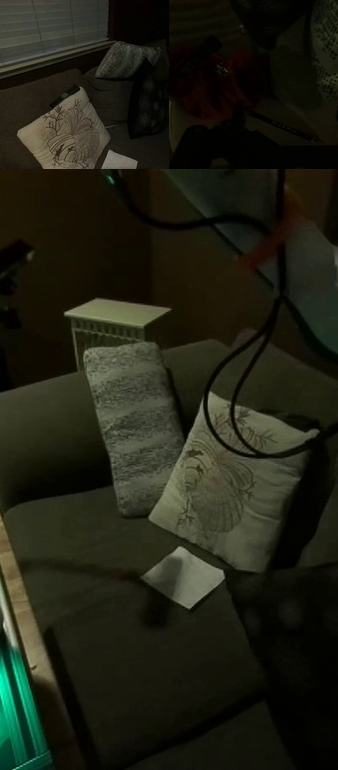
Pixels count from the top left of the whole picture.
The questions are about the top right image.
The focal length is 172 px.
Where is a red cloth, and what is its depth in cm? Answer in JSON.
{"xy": [207, 89], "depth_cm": 77.0}
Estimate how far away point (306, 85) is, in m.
0.63
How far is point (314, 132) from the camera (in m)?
0.81
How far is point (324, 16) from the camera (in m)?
0.27
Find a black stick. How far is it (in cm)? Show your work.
Pixel: (282, 126)
Edge pixels: (249, 113), (321, 142)
Span in pixels = √((321 - 249)² + (142 - 113)²) = 78 px
Physical span ≈ 36.7 cm
Depth = focal length × physical span / span in pixels = 172 × 36.7 / 78 = 80.9 cm
